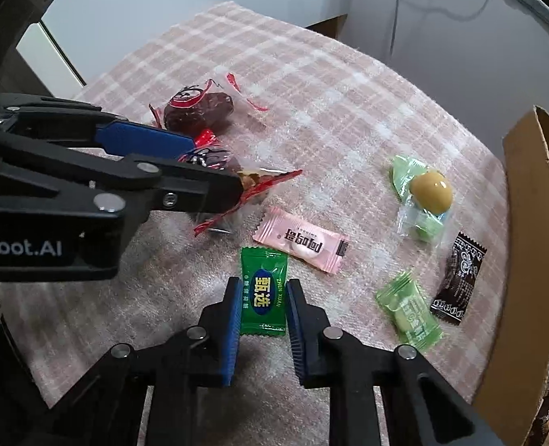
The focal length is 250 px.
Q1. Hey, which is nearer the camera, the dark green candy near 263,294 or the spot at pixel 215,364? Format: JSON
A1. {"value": "spot at pixel 215,364"}

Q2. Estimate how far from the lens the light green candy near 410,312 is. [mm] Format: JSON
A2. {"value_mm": 114}

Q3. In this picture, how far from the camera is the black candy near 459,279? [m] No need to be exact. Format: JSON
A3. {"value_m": 0.11}

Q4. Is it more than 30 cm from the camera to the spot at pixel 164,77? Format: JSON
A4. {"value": false}

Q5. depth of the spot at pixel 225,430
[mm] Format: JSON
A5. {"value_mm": 98}

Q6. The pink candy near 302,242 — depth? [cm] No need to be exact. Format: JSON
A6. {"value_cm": 13}

